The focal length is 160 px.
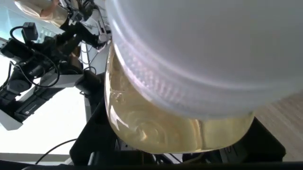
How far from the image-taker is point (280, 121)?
0.31 meters

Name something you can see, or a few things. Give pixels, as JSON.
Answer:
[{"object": "bottle", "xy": [190, 85]}]

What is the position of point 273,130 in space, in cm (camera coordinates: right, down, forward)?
(25.3, 9.5, 31.3)

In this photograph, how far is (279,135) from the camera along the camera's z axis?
0.30m

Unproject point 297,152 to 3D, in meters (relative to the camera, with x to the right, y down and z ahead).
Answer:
(0.269, 0.126, 0.279)

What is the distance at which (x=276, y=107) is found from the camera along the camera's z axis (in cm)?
32.4

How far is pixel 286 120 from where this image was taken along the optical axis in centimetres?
30.7

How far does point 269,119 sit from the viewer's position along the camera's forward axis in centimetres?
32.5

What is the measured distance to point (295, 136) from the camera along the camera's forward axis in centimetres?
29.0

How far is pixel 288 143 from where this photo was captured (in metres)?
0.29

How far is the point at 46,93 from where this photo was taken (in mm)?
483
